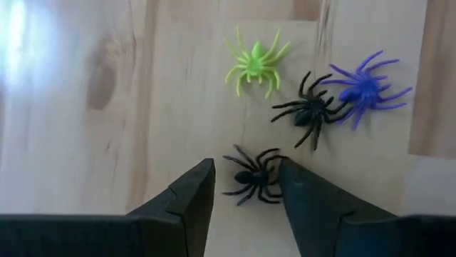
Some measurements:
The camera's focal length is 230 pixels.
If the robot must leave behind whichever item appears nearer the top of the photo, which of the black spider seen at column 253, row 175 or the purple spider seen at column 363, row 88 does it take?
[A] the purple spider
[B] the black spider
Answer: [B] the black spider
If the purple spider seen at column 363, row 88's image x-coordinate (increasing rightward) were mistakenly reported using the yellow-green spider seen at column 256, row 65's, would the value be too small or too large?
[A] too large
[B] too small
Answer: [B] too small
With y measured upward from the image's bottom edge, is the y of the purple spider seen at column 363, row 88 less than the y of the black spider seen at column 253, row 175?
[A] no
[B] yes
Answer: [A] no
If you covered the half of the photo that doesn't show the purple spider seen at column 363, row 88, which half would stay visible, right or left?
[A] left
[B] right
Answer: [B] right
